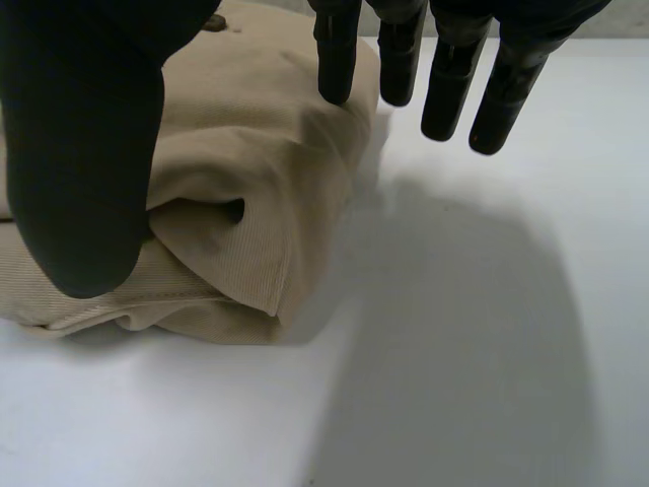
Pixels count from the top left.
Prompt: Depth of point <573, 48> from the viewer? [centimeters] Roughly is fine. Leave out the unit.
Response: 52

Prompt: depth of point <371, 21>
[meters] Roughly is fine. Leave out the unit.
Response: 0.65

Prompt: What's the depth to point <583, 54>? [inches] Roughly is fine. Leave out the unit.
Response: 20

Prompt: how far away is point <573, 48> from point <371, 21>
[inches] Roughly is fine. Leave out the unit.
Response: 12

